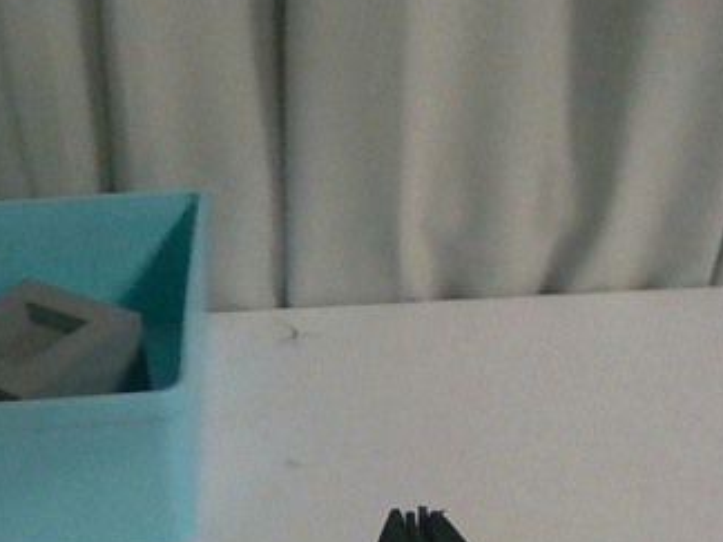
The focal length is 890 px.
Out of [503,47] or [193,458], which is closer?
[193,458]

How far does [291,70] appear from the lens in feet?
1.818

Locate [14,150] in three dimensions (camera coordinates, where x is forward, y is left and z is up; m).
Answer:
(0.564, 0.223, 0.077)

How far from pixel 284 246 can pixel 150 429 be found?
0.261m

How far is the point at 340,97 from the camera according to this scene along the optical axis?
56.0cm

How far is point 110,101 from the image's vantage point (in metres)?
0.558

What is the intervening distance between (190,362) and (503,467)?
19.8cm

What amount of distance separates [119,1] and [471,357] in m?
0.311

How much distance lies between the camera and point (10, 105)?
1.797ft

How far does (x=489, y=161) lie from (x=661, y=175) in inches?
4.69

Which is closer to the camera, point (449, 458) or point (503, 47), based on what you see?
point (449, 458)

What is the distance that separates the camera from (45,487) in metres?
0.400

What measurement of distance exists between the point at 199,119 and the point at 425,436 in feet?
0.801

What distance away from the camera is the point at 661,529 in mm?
455

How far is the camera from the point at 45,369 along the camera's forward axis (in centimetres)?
43.2

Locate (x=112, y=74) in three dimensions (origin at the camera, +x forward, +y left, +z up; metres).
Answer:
(0.543, 0.152, 0.120)

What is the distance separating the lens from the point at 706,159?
0.616 meters

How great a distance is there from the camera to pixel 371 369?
58.0 centimetres

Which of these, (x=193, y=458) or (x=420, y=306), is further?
(x=420, y=306)

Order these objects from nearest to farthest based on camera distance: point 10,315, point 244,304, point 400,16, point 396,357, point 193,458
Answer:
point 193,458 → point 10,315 → point 400,16 → point 396,357 → point 244,304

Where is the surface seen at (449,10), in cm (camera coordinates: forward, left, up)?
(54.8, -5.2, 15.6)

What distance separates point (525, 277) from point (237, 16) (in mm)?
279

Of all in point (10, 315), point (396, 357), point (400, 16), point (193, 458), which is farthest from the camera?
point (396, 357)
